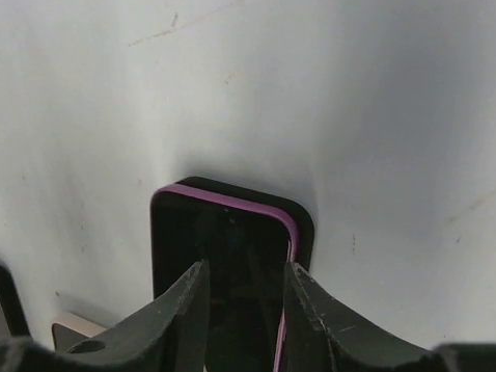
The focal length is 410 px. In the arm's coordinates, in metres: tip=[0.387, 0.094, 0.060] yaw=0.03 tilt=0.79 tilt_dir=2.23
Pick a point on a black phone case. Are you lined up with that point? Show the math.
Black phone case: pixel (292, 208)
Spot straight below the gripper: (272, 253)
Gap right in the picture ≈ 0.004 m
Gap up in the picture ≈ 0.017 m
Picture right, in the arm's axes = (cos(yaw), sin(yaw)) = (cos(0.03), sin(0.03)) = (1.000, 0.030)
Picture up, in the arm's axes = (-sin(yaw), cos(yaw)) = (-0.030, 1.000)
Move = gap right × picture right + gap up × picture up = 0.004 × (1.000, 0.030) + 0.017 × (-0.030, 1.000) = (0.003, 0.017) m
Target = tip + move = (0.387, 0.094) + (0.003, 0.017) = (0.390, 0.111) m
Distance to move = √(0.003² + 0.017²) = 0.017 m
Lined up (within 0.02 m)? 0.017 < 0.02, so yes
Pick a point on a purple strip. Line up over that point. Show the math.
Purple strip: pixel (186, 190)
Spot straight below the gripper: (272, 253)
Gap right in the picture ≈ -0.040 m
Gap up in the picture ≈ 0.022 m
Picture right, in the arm's axes = (cos(yaw), sin(yaw)) = (cos(0.03), sin(0.03)) = (1.000, 0.030)
Picture up, in the arm's axes = (-sin(yaw), cos(yaw)) = (-0.030, 1.000)
Move = gap right × picture right + gap up × picture up = -0.040 × (1.000, 0.030) + 0.022 × (-0.030, 1.000) = (-0.041, 0.021) m
Target = tip + move = (0.387, 0.094) + (-0.041, 0.021) = (0.346, 0.115) m
Distance to move = √((-0.041)² + 0.021²) = 0.046 m
Already lined up (within 0.02 m)? 0.046 ≥ 0.02, so no
